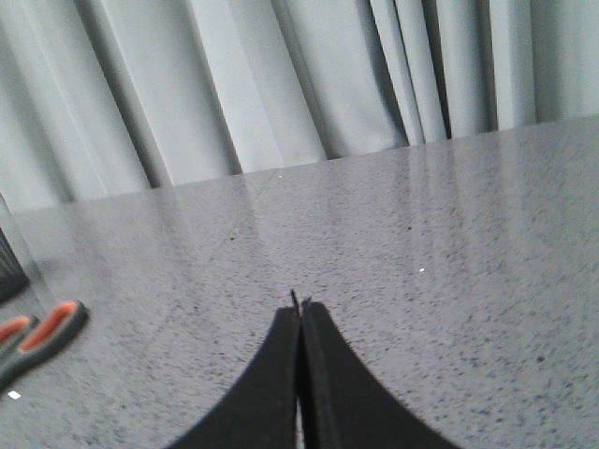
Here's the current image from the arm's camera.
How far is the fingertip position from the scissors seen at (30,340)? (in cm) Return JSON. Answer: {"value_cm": 30.4}
